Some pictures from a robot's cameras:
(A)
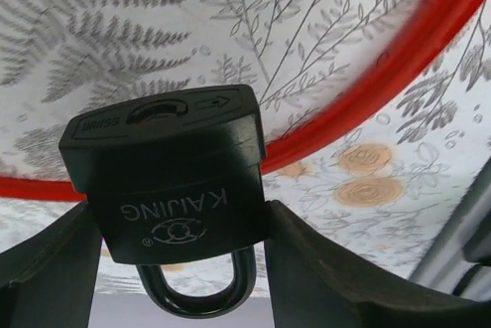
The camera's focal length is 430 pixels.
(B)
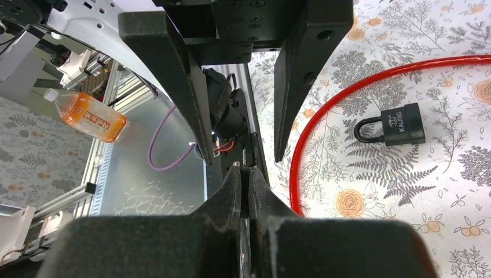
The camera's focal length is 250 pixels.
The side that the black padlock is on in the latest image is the right.
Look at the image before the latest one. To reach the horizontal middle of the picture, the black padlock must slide right.
